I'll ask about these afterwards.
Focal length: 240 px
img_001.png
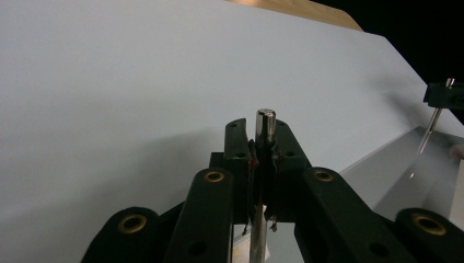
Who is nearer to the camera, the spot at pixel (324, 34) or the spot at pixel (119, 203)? spot at pixel (119, 203)
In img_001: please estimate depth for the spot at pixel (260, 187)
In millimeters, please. 84
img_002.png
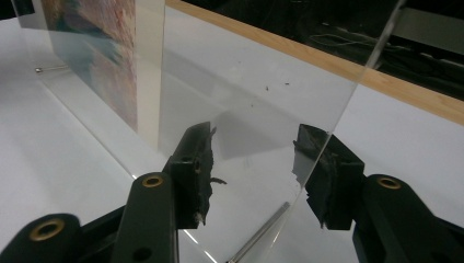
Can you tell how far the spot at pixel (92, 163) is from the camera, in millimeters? 208
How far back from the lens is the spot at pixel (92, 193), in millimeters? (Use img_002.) 187
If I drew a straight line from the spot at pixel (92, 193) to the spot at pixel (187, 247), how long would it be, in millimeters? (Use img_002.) 89
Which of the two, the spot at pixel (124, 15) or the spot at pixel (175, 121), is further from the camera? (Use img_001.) spot at pixel (124, 15)
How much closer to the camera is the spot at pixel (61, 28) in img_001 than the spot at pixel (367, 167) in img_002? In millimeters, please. 91
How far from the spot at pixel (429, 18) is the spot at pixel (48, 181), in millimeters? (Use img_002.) 1839
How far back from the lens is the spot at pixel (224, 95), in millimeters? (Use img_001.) 158
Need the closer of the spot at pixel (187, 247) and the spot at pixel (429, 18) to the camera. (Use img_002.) spot at pixel (187, 247)
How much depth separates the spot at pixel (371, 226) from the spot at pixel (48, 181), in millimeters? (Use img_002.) 128
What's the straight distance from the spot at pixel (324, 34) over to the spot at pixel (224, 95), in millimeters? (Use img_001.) 236
